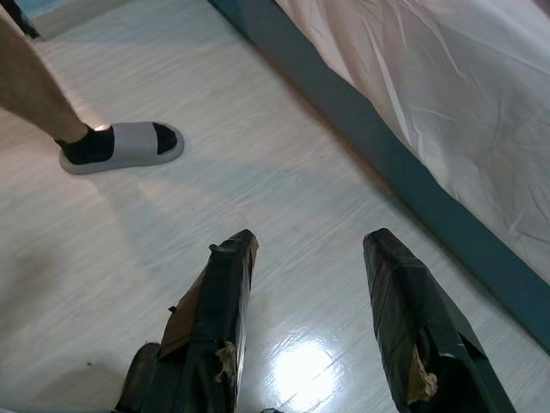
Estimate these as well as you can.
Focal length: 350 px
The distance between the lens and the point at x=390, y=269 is 81 millimeters.
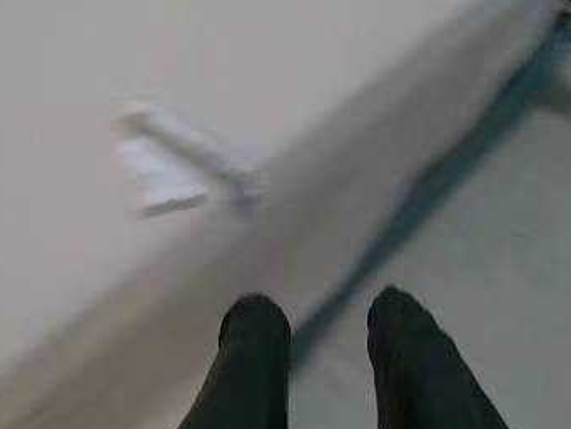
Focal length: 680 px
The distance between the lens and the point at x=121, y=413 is 541 millimeters.
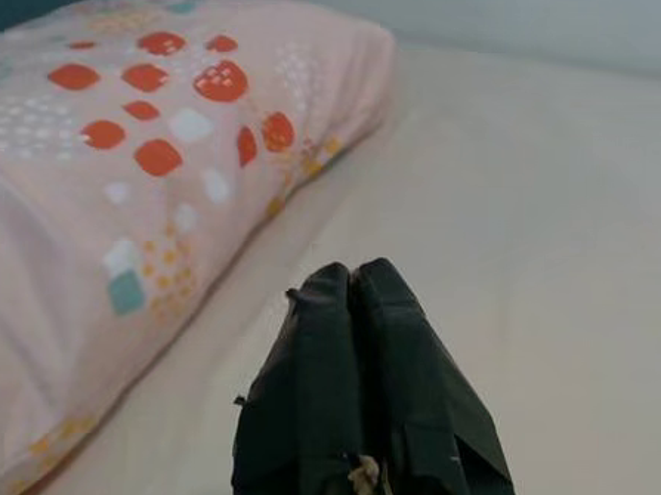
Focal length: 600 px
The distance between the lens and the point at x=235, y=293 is 391 millimeters.
